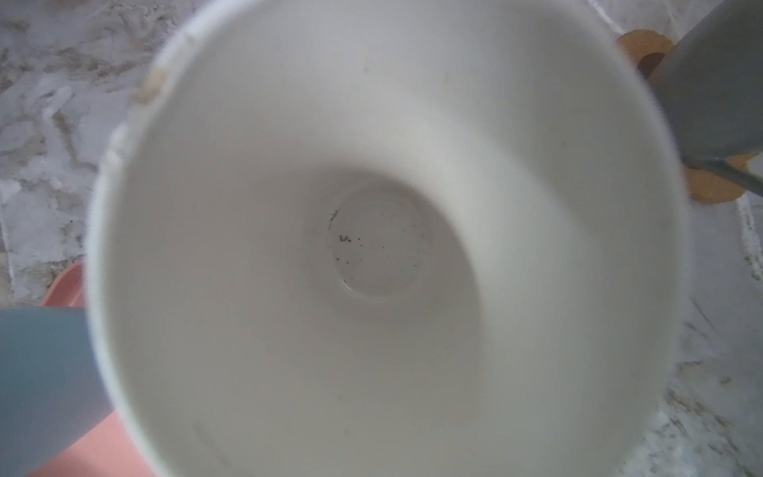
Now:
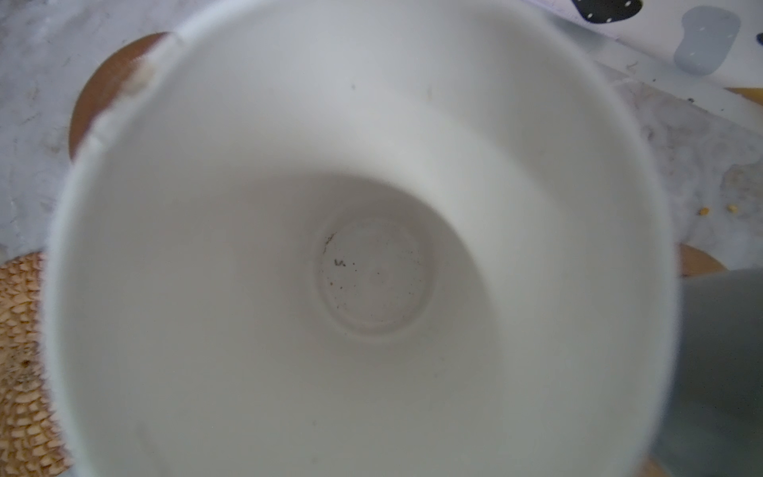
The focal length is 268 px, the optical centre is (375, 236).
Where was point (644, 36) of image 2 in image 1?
out of view
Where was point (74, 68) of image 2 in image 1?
out of view
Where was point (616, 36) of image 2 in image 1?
out of view
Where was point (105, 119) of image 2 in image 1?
moved
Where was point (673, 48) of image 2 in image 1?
out of view
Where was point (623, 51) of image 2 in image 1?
out of view
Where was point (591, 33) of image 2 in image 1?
out of view
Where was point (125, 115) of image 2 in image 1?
moved
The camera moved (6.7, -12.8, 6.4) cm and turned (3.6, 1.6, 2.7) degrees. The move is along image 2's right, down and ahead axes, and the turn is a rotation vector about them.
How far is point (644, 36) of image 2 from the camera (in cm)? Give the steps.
Match in image 1: out of view, so can't triangulate
Estimated depth ≈ 17.7 cm
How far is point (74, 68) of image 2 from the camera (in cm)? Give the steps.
Match in image 1: out of view, so can't triangulate
Estimated depth ≈ 16.7 cm
